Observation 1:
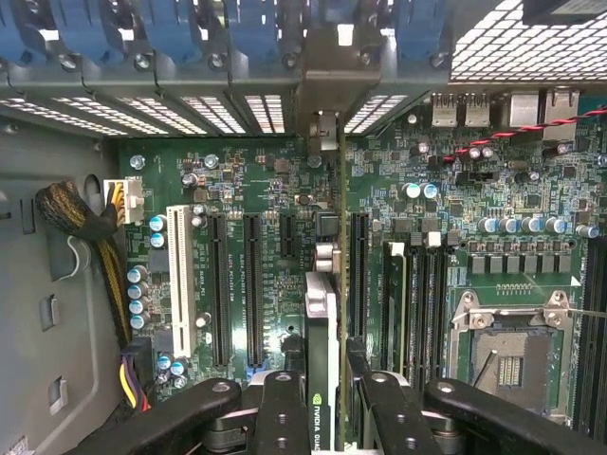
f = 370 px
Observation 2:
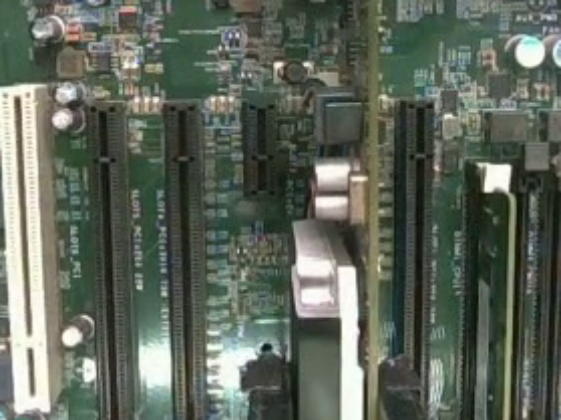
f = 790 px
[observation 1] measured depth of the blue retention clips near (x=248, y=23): 89mm
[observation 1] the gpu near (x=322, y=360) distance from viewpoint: 131mm
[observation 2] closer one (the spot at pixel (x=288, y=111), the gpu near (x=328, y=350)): the gpu near (x=328, y=350)
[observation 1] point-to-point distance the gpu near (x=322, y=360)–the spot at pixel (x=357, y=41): 102mm
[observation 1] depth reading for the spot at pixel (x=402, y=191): 216mm
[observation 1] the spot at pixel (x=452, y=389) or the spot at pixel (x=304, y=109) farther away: the spot at pixel (x=304, y=109)
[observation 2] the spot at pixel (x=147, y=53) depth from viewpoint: 207mm
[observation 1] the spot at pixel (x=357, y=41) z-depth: 100mm
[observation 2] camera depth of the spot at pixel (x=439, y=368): 225mm
